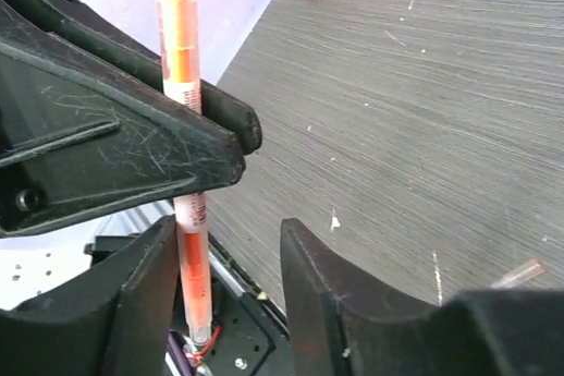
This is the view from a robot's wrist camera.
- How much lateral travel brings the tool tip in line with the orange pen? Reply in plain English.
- About 1.2 cm to the left.
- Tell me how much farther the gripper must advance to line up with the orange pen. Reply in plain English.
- About 1.8 cm along the axis.
